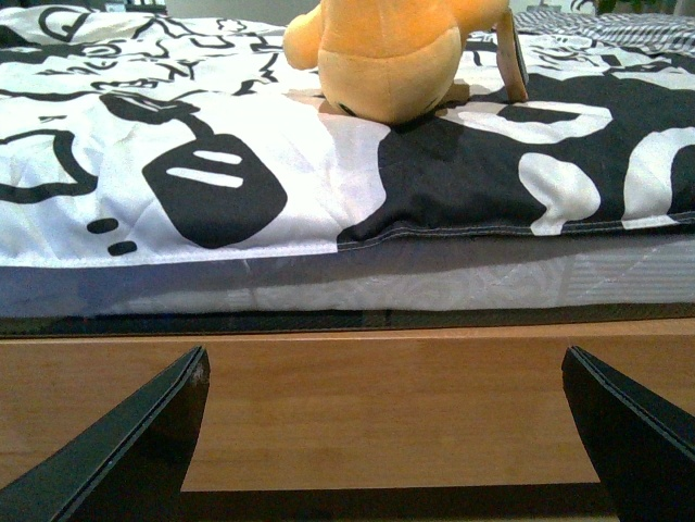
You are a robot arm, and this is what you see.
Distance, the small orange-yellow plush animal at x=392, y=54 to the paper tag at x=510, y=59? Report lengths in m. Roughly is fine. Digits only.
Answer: 0.15
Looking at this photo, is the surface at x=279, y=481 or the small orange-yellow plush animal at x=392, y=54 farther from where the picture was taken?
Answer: surface at x=279, y=481
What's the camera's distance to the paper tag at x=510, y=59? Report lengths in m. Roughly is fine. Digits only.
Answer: 0.35
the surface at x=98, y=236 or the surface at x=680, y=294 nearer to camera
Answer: surface at x=98, y=236
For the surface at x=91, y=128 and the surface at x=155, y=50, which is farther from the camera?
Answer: surface at x=155, y=50
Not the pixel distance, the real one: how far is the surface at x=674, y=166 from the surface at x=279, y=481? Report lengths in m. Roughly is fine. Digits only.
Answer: 0.36
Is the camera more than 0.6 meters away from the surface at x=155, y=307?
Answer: No.
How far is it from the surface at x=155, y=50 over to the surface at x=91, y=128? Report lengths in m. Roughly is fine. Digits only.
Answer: 0.53
